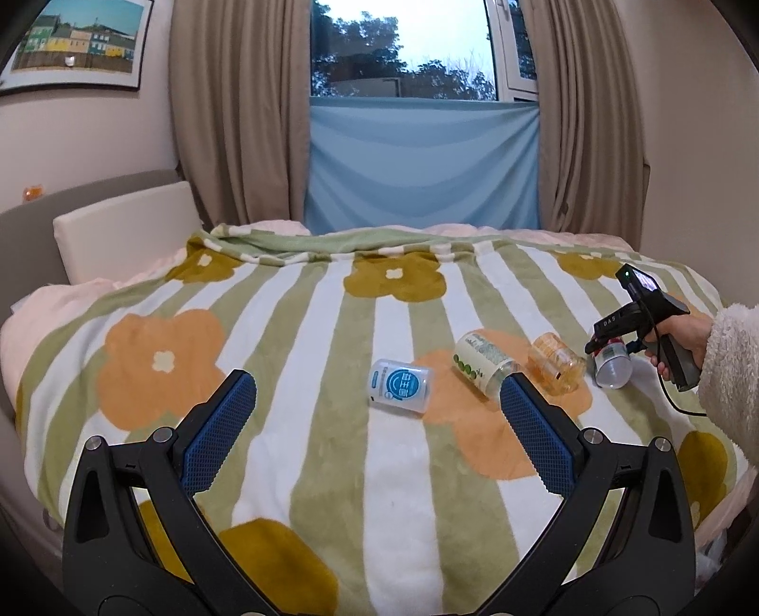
**Question:** Given a maximum jaw aperture of 4 cm, is the blue-label cup @ [401, 389] too wide to be grasped between the jaws?
(A) Yes
(B) No
**Answer:** (A) Yes

**Question:** Keeping the red-label cup @ [612, 363] where it is, which way must the green-label cup @ [482, 363] be moved to reach it, right or left?
(A) right
(B) left
**Answer:** (A) right

**Question:** Toward the blue-label cup @ [401, 389], how far does the orange cup @ [555, 365] need to go in each camera direction: left/right, up/down, forward/back?
(A) left: 23.1 cm, then down: 1.8 cm, then back: 0.3 cm
(B) right: 23.1 cm, then down: 1.8 cm, then back: 0.3 cm
**Answer:** (A) left: 23.1 cm, then down: 1.8 cm, then back: 0.3 cm

